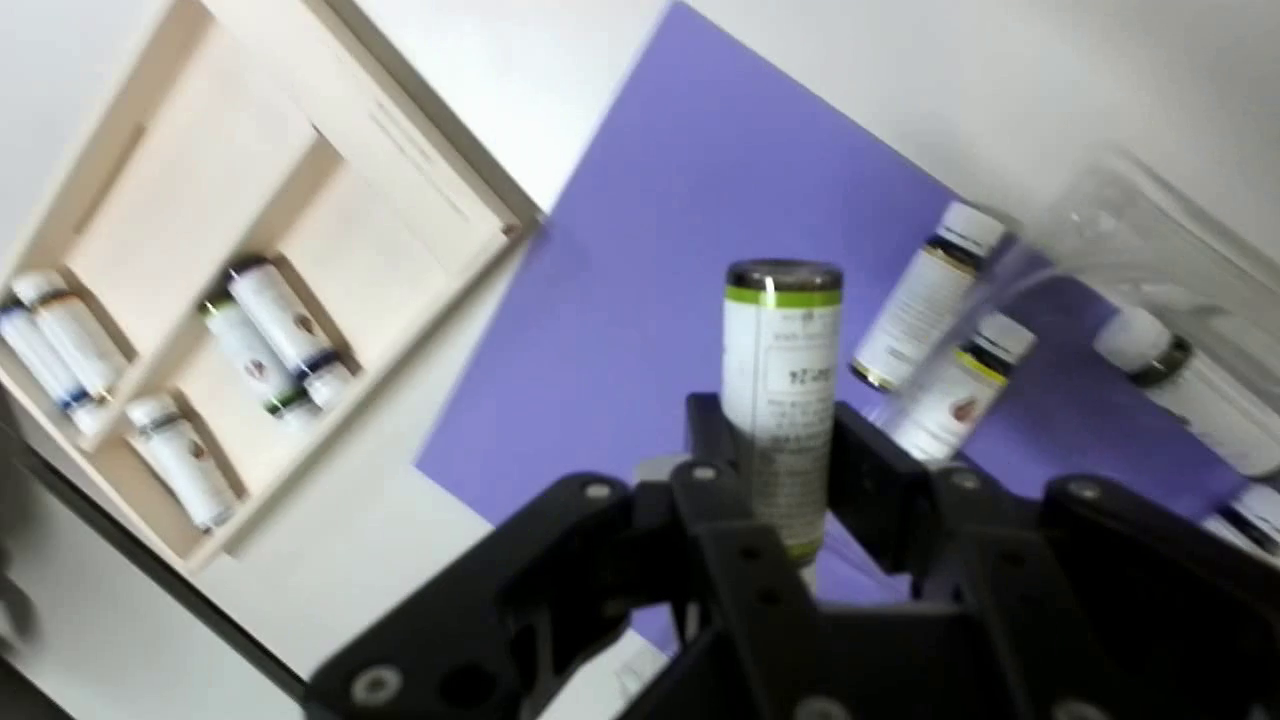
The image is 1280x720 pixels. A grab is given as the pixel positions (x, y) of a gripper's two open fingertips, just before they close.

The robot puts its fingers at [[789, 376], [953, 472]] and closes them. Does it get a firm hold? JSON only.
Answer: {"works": false, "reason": "slips"}

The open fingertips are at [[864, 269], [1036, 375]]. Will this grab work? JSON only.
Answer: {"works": true}

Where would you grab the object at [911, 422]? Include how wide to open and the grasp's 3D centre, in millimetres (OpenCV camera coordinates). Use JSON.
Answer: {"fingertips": [[864, 283], [1030, 371]], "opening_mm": 76, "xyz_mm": [126, -15, 305]}

